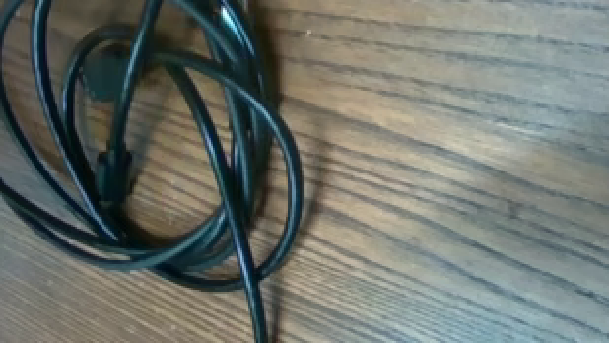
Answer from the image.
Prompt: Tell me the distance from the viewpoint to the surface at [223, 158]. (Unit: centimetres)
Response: ~20.8 cm

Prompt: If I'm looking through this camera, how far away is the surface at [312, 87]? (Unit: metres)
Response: ~0.197 m

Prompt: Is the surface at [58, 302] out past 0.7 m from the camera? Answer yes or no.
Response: no

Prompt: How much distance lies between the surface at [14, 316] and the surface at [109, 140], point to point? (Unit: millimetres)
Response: ~131 mm

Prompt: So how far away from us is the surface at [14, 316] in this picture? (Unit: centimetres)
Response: ~31.3 cm

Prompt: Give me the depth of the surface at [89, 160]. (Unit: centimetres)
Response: ~25.6 cm

